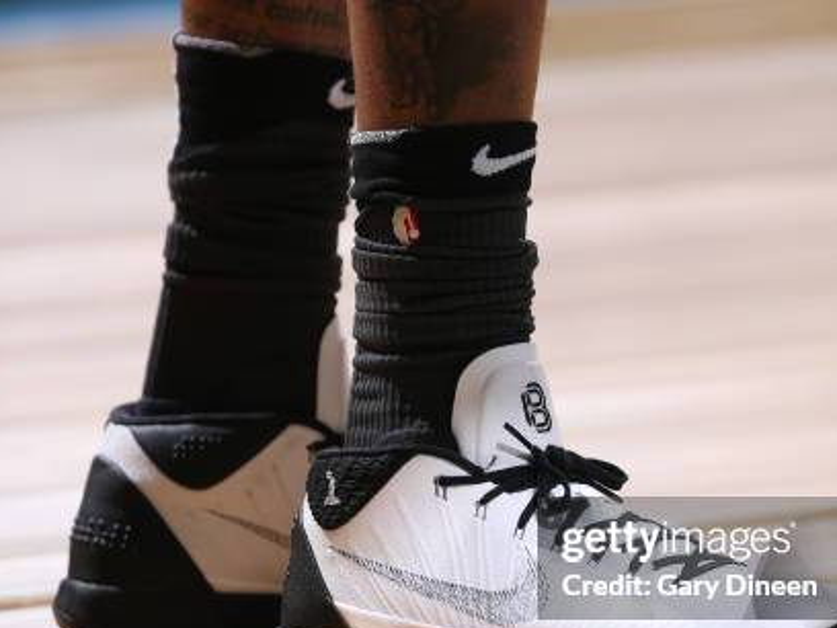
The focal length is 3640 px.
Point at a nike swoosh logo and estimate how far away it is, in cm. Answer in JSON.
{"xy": [462, 594], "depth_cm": 180.7}
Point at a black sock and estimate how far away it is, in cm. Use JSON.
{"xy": [251, 228], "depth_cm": 199.0}
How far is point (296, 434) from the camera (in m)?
2.00
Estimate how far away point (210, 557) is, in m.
2.00
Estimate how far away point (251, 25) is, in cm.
199.4
